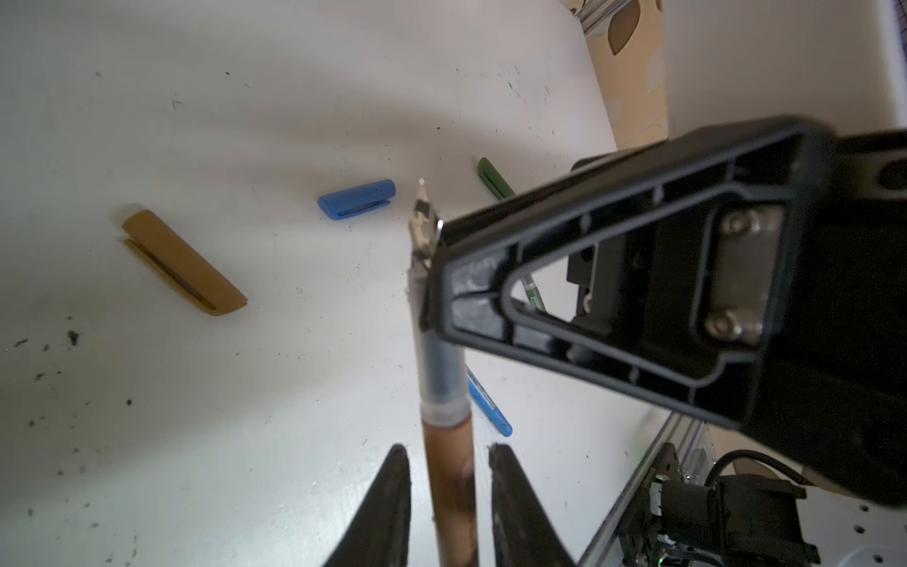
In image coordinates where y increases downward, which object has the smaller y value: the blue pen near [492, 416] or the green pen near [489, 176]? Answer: the green pen
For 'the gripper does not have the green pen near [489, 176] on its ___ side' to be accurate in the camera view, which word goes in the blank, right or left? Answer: left
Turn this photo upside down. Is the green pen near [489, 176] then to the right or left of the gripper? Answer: left
